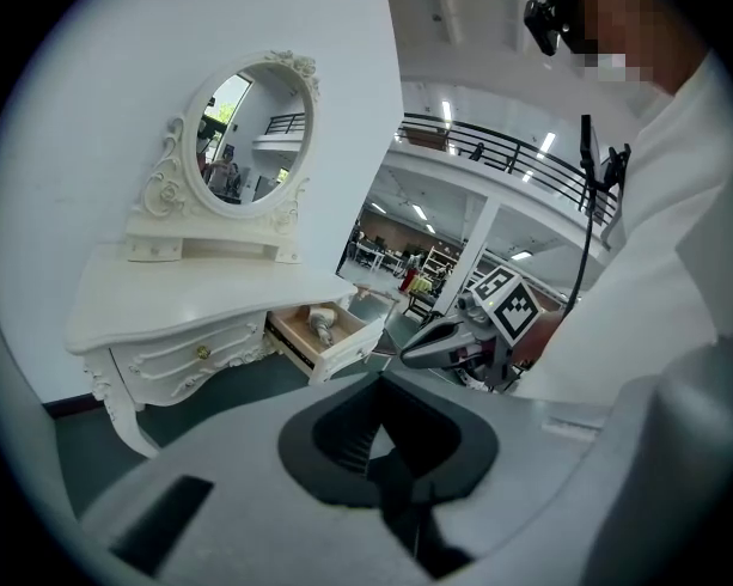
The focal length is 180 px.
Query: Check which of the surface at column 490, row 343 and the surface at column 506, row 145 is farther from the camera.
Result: The farther one is the surface at column 506, row 145.
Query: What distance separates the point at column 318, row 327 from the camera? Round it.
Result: Its depth is about 64 cm.
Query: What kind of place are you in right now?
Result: I'm in a large, bright indoor workspace with an upper level behind a railing.
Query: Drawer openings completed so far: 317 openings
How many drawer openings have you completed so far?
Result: 317 openings
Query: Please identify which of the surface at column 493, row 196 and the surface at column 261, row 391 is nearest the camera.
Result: The surface at column 261, row 391 is in front.
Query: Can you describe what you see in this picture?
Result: I see a cream-coloured dressing table with an oval mirror and an open drawer, next to a person in white holding a gripper device with black-and-white square markers, in a large indoor space with a railed upper level.
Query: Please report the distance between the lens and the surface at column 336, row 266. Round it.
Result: Depth: 146 cm.
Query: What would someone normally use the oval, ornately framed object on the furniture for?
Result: It's a mirror, used for looking at your own reflection.
